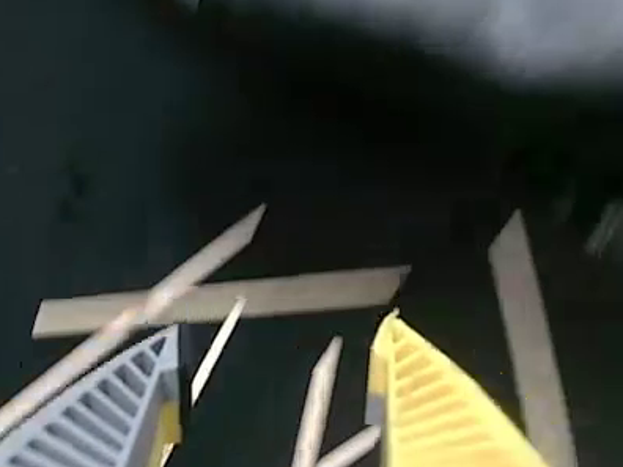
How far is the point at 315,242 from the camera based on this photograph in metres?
0.39

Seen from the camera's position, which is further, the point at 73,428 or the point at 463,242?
the point at 463,242

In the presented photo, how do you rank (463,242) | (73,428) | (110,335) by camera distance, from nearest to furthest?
(73,428), (110,335), (463,242)

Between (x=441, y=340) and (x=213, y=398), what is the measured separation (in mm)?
127

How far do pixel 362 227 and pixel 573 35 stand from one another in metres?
0.14

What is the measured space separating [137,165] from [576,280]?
0.26m

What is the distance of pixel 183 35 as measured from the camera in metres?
0.44

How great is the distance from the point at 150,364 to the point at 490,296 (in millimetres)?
321

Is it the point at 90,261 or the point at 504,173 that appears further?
the point at 504,173

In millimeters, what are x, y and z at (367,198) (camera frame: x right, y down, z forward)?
(32, -20, 420)

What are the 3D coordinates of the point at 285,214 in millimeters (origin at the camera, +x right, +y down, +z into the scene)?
(-14, -10, 397)

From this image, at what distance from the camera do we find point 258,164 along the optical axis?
0.41 meters

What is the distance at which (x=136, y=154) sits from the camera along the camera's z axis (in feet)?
1.27

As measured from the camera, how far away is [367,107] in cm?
45.9

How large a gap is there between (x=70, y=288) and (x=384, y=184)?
193 mm

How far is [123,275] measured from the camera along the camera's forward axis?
0.35m

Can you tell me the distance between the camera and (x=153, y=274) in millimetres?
352

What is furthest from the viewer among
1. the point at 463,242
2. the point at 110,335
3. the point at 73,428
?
the point at 463,242

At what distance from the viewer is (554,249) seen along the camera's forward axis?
0.44 m

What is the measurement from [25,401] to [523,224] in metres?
0.30

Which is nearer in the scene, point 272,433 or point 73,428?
point 73,428

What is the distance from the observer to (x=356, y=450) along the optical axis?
34.0cm

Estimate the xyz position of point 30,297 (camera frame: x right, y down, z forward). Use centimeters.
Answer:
(-13.2, 3.1, 32.6)
